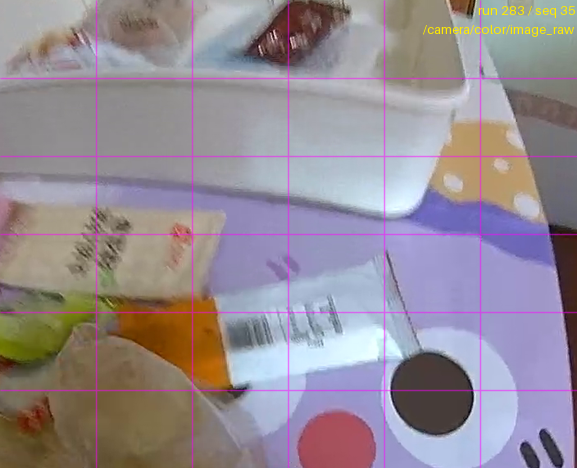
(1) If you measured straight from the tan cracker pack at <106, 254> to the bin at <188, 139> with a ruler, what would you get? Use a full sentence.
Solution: A straight line from the tan cracker pack at <106, 254> to the bin at <188, 139> would be 69 millimetres long.
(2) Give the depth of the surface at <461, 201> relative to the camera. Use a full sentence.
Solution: From the lens, the surface at <461, 201> is about 278 millimetres away.
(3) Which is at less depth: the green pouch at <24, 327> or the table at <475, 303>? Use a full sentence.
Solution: Comparing the green pouch at <24, 327> and the table at <475, 303>, the smaller distance from the camera belongs to the green pouch.
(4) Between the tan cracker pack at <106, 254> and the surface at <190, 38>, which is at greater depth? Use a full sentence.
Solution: As for the tan cracker pack at <106, 254> and the surface at <190, 38>, the farther away is the surface at <190, 38>.
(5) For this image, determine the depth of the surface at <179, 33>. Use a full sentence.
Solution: Along the camera's viewing axis, the surface at <179, 33> is 349 millimetres out.
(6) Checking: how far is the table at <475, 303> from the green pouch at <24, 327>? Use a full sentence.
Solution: Between the table at <475, 303> and the green pouch at <24, 327>, the distance is 205 millimetres.
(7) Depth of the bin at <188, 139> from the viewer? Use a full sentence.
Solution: By my estimate, the bin at <188, 139> is 241 millimetres from the camera.
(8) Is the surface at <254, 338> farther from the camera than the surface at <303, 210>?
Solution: No
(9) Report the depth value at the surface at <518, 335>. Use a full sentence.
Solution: The camera is separated from the surface at <518, 335> by 227 millimetres.
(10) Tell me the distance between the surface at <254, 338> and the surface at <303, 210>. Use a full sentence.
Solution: In the real scene, the surface at <254, 338> and the surface at <303, 210> are separated by 89 millimetres, point to point.
